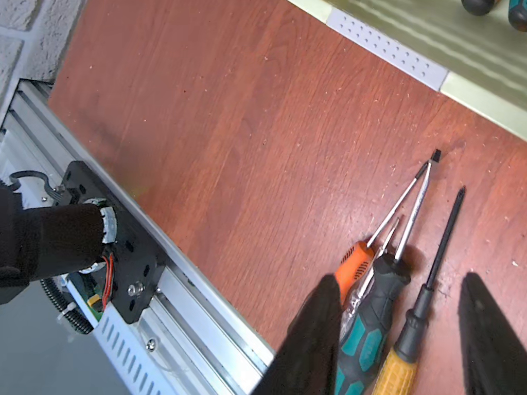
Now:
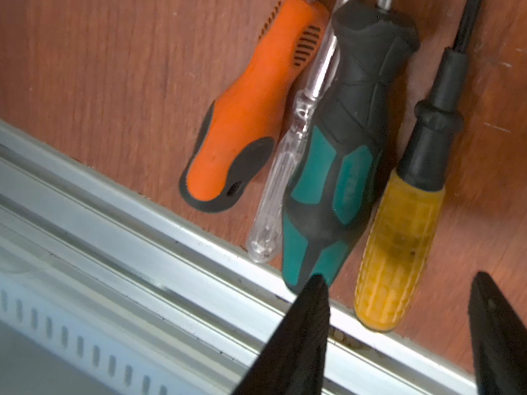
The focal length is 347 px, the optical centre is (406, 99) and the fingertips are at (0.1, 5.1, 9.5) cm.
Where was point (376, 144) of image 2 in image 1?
[384, 330]
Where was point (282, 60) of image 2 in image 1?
[349, 275]
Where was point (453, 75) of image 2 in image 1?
[424, 299]
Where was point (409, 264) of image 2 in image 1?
out of view
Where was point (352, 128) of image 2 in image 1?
[374, 318]
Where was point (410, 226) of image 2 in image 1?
[396, 379]
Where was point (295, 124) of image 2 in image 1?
[348, 308]
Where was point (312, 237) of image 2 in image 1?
[347, 375]
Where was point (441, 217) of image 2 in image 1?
[416, 382]
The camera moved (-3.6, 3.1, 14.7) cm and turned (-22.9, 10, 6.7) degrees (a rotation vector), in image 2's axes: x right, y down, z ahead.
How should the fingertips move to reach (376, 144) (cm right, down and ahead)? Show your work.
Same point in image 1: (384, 330)
Lens distortion: small, but non-square pixels can throw off triangulation
Estimated depth ≈ 10.8 cm
Right of the camera = (x - centre x) · depth / focal length = (376 - 406) · 10.8 / 347 = -0.9 cm
Down from the camera = (y - centre y) · depth / focal length = (144 - 99) · 10.8 / 347 = 1.4 cm
Offset = (right, down, depth) - fingertips = (-0.9, 1.4, 10.8) - (0.1, 5.1, 9.5) = (-1.0, -3.7, 1.3) cm
Would closing now pinch that exact spot? no
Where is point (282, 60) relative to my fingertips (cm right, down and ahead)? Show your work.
Same point in image 1: (349, 275)
Lens distortion: small, but non-square pixels can throw off triangulation
Estimated depth ≈ 11.4 cm
Right of the camera = (x - centre x) · depth / focal length = (282 - 406) · 11.4 / 347 = -4.1 cm
Down from the camera = (y - centre y) · depth / focal length = (60 - 99) · 11.4 / 347 = -1.3 cm
Offset = (right, down, depth) - fingertips = (-4.1, -1.3, 11.4) - (0.1, 5.1, 9.5) = (-4.2, -6.4, 1.9) cm
Would closing now pinch that exact spot? no
